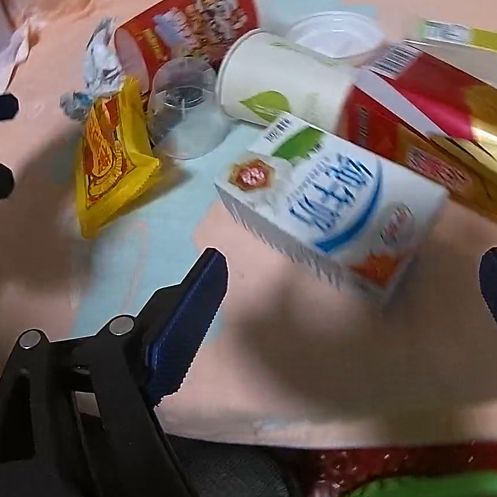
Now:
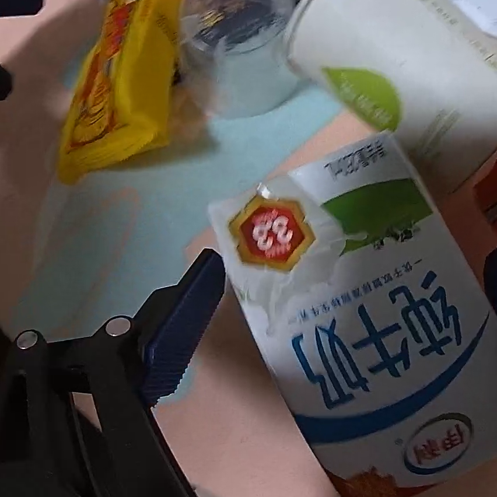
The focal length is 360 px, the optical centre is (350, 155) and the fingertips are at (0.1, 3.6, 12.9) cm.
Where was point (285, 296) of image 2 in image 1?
[275, 196]
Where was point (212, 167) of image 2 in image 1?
[192, 186]
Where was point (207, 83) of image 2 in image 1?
[173, 141]
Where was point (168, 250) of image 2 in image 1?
[181, 242]
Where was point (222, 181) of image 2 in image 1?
[202, 190]
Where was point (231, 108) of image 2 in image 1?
[192, 152]
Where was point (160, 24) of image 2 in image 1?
[134, 108]
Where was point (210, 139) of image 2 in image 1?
[184, 174]
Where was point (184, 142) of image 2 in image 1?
[167, 181]
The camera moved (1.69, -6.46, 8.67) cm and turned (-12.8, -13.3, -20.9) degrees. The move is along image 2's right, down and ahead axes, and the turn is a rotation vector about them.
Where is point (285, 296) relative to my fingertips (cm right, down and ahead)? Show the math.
In image 1: (275, 196)
Lens distortion: noticeable, but triangulation still works here
Corrected for the turn = (275, 196) rotated by (12.8, 13.3, 20.9) degrees = (363, 103)
Parallax in y = 103 - 296 = -193 px
Pixels from centre = 103 - 155 = -52 px
Depth = (focal length × move down - pixels from centre × move ahead) / parallax = (360 × (-6.46) - (-52) × 8.67) / (-193) = (-2325.6 - (-450.84)) / (-193) = -1874.76 / (-193) = 9.7 cm
Right of the camera ≈ -1.9 cm
Down from the camera ≈ 4.1 cm
From the fingertips = (right, down, depth) - fingertips = (-1.9, 4.1, 9.7) - (0.1, 3.6, 12.9) = (-2.0, 0.5, -3.2) cm
Between the fingers? maybe
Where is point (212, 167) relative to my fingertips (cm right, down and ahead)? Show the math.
In image 1: (192, 186)
Lens distortion: noticeable, but triangulation still works here
Corrected for the turn = (192, 186) rotated by (12.8, 13.3, 20.9) degrees = (294, 66)
Parallax in y = 66 - 167 = -101 px
Pixels from centre = 66 - 155 = -89 px
Depth = (focal length × move down - pixels from centre × move ahead) / parallax = (360 × (-6.46) - (-89) × 8.67) / (-101) = (-2325.6 - (-771.63)) / (-101) = -1553.97 / (-101) = 15.4 cm
Right of the camera ≈ -6.2 cm
Down from the camera ≈ 0.5 cm
From the fingertips = (right, down, depth) - fingertips = (-6.2, 0.5, 15.4) - (0.1, 3.6, 12.9) = (-6.3, -3.1, 2.5) cm
Between the fingers? no
